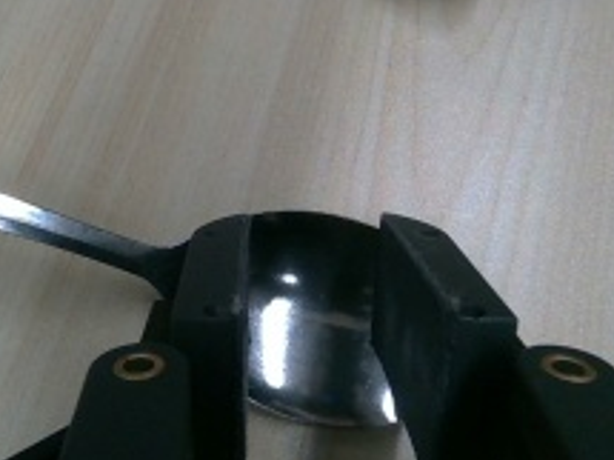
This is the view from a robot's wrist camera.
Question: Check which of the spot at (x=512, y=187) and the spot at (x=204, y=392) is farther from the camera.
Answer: spot at (x=512, y=187)

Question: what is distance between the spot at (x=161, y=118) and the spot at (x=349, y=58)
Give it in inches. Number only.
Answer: 1.7

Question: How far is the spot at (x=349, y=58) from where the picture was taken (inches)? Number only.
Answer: 5.3

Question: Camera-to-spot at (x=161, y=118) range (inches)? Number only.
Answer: 5.0

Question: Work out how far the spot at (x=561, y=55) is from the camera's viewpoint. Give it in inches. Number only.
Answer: 5.5

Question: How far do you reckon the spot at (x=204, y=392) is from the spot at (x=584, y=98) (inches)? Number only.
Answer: 4.2

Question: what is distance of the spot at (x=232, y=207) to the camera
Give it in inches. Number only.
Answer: 4.8

